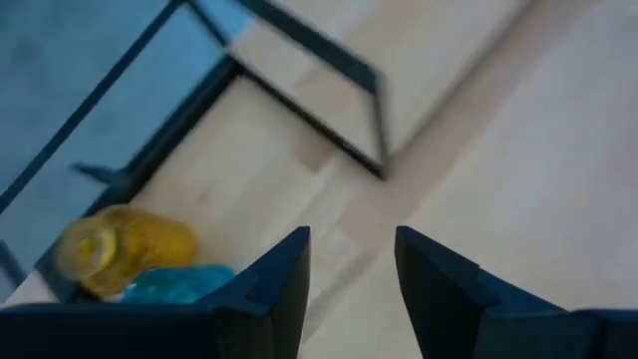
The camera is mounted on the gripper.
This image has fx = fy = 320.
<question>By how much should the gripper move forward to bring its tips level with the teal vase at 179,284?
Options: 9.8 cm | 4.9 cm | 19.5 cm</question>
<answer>9.8 cm</answer>
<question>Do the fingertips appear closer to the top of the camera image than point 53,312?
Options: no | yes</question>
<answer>yes</answer>
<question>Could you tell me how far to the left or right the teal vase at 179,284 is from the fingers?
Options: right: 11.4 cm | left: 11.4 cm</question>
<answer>left: 11.4 cm</answer>
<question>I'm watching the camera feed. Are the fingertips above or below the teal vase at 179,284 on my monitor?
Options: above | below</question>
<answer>above</answer>
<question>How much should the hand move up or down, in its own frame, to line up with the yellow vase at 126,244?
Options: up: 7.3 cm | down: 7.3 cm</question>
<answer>down: 7.3 cm</answer>
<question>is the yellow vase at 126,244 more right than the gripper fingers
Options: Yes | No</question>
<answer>No</answer>
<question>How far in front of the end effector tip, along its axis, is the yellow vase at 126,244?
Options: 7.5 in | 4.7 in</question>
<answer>4.7 in</answer>
